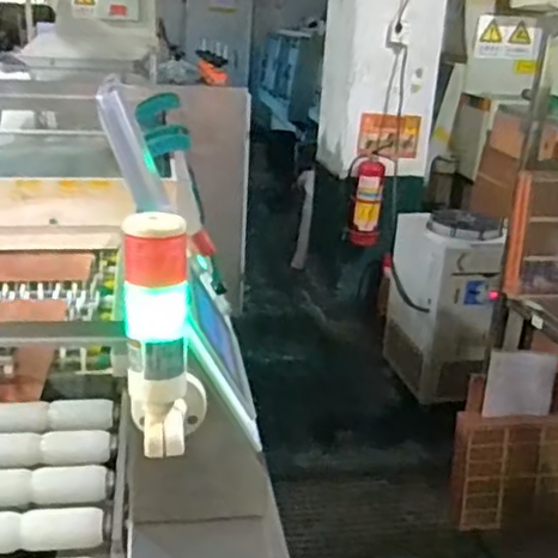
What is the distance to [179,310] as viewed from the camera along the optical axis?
583 mm

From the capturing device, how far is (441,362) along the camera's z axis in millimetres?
2823

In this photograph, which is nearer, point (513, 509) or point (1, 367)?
point (1, 367)

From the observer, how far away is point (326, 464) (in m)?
2.399

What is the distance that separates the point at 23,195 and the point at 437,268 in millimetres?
1653

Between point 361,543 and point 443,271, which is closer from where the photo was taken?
point 361,543

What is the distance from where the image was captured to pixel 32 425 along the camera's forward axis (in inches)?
39.16

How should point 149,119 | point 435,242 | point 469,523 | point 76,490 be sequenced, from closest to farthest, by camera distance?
point 76,490, point 469,523, point 149,119, point 435,242

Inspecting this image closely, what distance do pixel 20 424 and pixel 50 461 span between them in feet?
0.319

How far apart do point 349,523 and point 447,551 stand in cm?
31.6

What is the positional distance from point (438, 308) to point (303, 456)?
2.620ft

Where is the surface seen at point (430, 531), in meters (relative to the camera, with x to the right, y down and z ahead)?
(0.478, 0.796, 2.260)

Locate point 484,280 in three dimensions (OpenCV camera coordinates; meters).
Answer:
(0.794, 0.007, 2.785)

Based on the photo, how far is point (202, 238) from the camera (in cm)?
102.2

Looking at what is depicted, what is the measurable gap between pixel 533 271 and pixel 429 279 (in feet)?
2.324

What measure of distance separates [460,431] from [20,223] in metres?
1.413

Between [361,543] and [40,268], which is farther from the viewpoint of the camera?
[361,543]

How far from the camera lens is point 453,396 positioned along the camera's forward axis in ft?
9.285

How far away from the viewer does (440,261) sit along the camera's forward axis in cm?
272.7

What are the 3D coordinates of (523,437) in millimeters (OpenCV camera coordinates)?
(729, 473, 2144)

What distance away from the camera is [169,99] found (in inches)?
100.43

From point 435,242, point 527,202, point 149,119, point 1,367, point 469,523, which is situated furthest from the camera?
point 435,242

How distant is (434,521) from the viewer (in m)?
2.267
